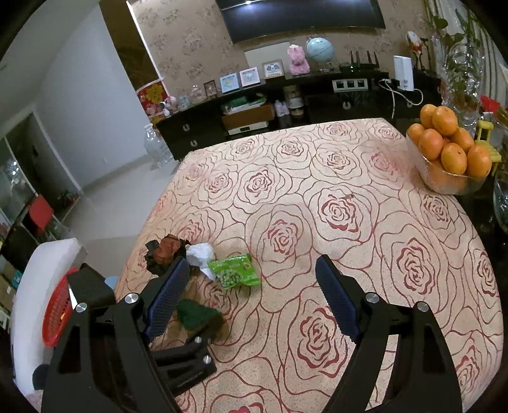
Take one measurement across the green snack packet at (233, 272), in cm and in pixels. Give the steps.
Real size ≈ 3.7 cm
Endpoints: (230, 257), (237, 285)
Apparent size = √((237 − 230)² + (285 − 257)²) = 29 px
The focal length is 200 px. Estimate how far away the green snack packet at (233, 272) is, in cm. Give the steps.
Depth = focal length × real size ÷ apparent size = 200 × 3.7 ÷ 29 = 25.5 cm
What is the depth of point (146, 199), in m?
1.387
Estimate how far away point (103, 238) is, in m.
1.241
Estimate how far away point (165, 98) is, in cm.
151.1
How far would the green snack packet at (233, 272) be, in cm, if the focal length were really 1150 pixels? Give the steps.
Depth = focal length × real size ÷ apparent size = 1150 × 3.7 ÷ 29 = 146.7 cm
